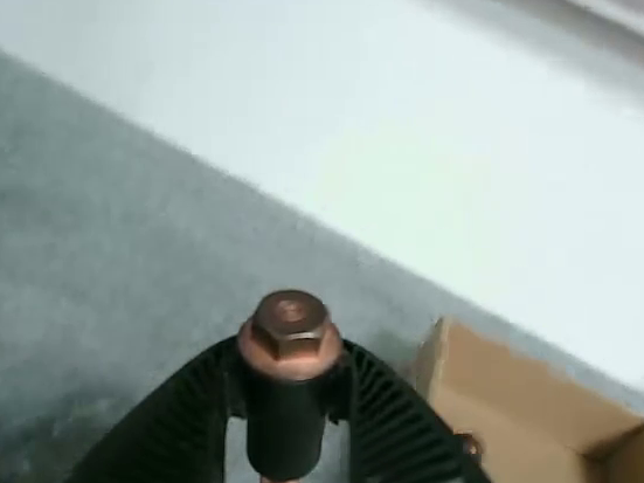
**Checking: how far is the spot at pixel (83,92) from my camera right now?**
533 millimeters.

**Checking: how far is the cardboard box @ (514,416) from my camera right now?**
348 millimeters.

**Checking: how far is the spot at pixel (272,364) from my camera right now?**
109 millimeters.

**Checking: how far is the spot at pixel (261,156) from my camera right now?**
493 millimeters.

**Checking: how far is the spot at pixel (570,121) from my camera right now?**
406 millimeters.

